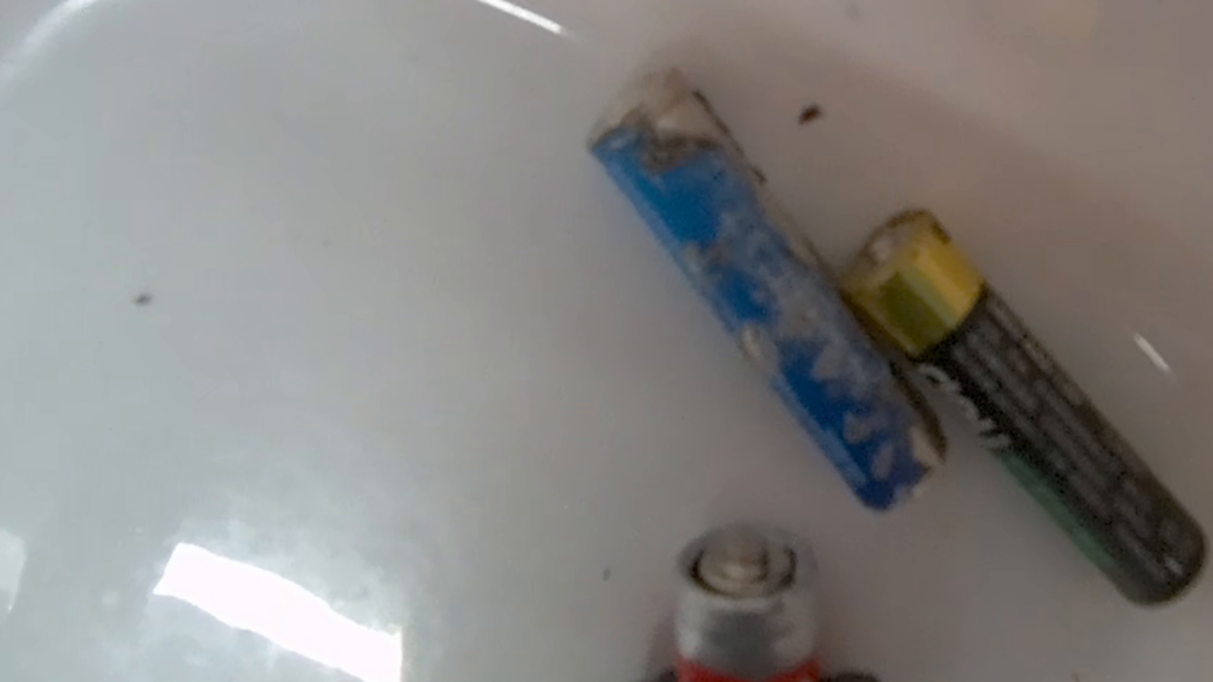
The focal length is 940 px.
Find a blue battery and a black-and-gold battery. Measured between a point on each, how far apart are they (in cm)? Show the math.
Blue battery: pixel (662, 143), depth ~ 7.8 cm
Black-and-gold battery: pixel (915, 284), depth ~ 8.4 cm
Offset in the image plane ~ 2.5 cm
Depth offset = 8.4 - 7.8 = 0.6 cm
Distance = sqrt(offset in the image plane**2 + depth offset**2) = sqrt(2.5**2 + 0.6**2) = 2.6 cm
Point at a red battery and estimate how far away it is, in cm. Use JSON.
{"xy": [746, 570], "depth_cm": 9.2}
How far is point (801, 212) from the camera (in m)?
0.092
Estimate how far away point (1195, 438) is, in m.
0.101
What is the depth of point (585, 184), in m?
0.087
